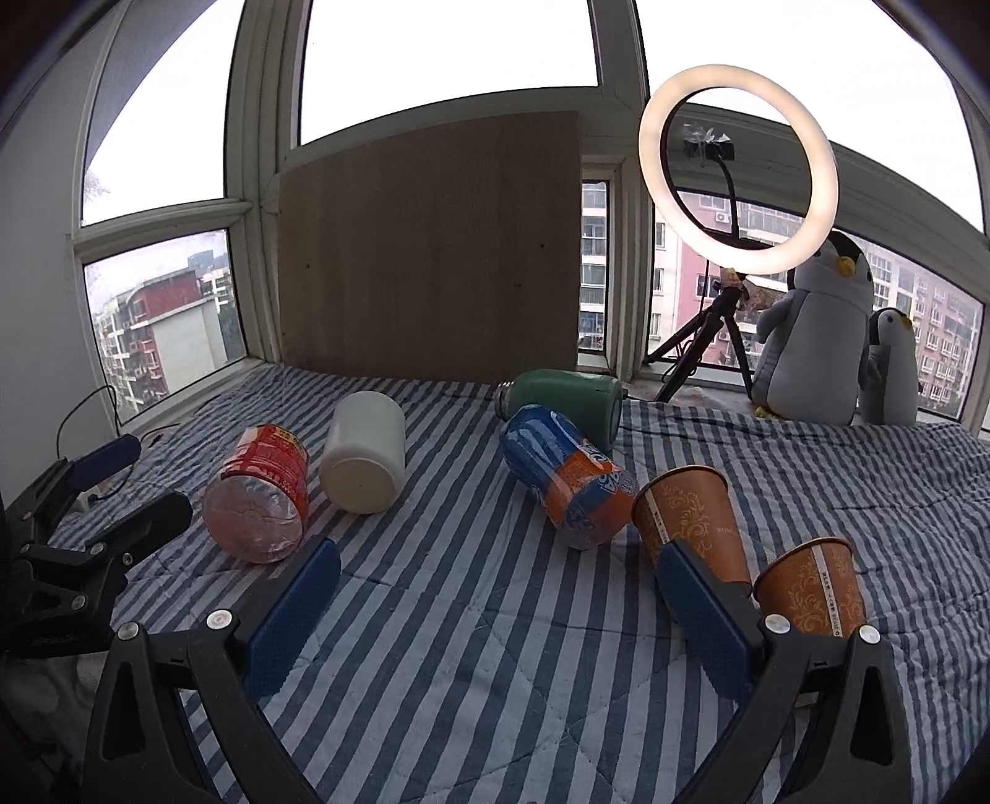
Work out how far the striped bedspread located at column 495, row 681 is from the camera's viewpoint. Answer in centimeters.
17.5 centimeters
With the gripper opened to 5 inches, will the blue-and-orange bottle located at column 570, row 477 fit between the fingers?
yep
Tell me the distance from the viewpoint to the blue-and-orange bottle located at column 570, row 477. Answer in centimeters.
24.8 centimeters
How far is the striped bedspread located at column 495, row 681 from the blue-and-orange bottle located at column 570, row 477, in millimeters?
137 millimeters
